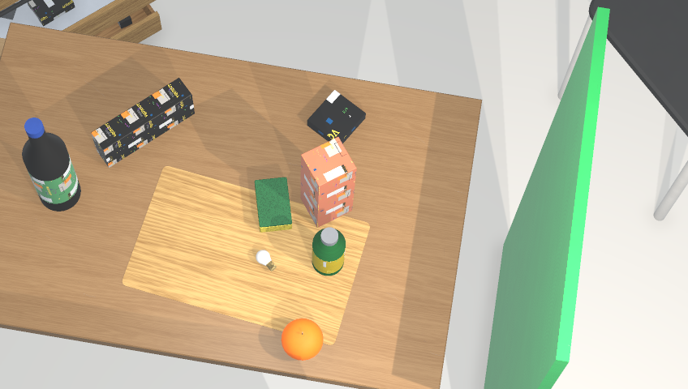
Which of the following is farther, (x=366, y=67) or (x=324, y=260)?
(x=366, y=67)

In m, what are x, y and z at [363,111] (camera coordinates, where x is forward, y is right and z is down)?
(2.801, 0.035, -0.154)

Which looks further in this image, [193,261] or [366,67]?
[366,67]

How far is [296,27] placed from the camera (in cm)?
377.7

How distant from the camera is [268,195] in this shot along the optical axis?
2726mm

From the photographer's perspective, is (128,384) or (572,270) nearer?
(572,270)

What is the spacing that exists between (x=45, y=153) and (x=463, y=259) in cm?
131.7

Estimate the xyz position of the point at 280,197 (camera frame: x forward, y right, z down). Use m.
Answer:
(2.726, -0.115, 0.005)

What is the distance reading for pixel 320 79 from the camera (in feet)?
9.35

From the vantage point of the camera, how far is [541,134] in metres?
3.69

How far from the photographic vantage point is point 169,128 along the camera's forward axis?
2800mm

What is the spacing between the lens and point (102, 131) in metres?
2.71

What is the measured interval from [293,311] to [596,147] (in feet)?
4.16

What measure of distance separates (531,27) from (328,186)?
4.527 ft

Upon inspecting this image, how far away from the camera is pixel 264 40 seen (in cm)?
376.0

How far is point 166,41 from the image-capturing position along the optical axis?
3751mm

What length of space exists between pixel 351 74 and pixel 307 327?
124.7 cm
